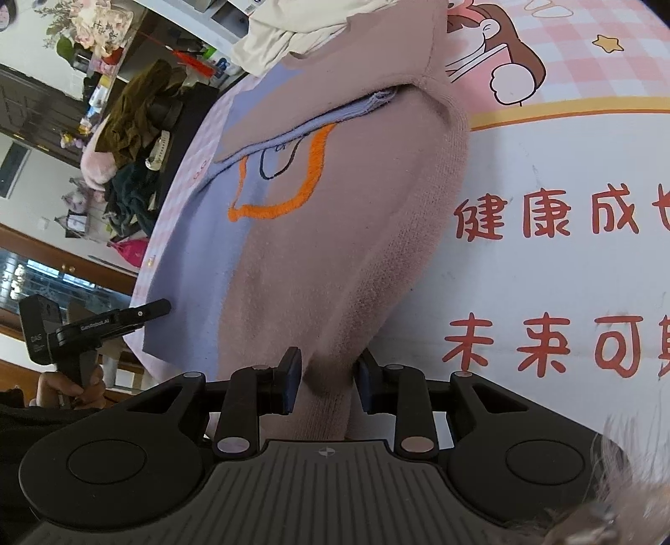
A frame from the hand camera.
Question: The spot at pixel (177,413) and the spot at pixel (325,139): distance?
[A] 0.417 meters
[B] 0.738 meters
[C] 1.307 meters
[D] 0.236 meters
Answer: [D] 0.236 meters

Question: distance camera the spot at pixel (512,237)
[A] 0.209 meters
[B] 0.522 meters
[C] 0.330 meters
[D] 0.132 meters
Answer: [D] 0.132 meters

Question: The spot at pixel (177,413) further away than the spot at pixel (191,341)?
[A] No
[B] Yes
Answer: [A] No

Question: I'm trying to figure out if the spot at pixel (448,155) or the spot at pixel (231,288) is closer to the camera. Which?
[A] the spot at pixel (448,155)
[B] the spot at pixel (231,288)
Answer: [A] the spot at pixel (448,155)

Question: Guess how far the spot at pixel (325,139) is from the lens.
[A] 0.243 meters
[B] 0.105 meters
[C] 0.371 meters
[D] 0.160 meters
Answer: [A] 0.243 meters

Question: Tell me the distance between the spot at pixel (512,237) and the spot at pixel (191,341).
[A] 0.532 meters
[B] 0.159 meters
[C] 0.291 meters
Answer: [C] 0.291 meters

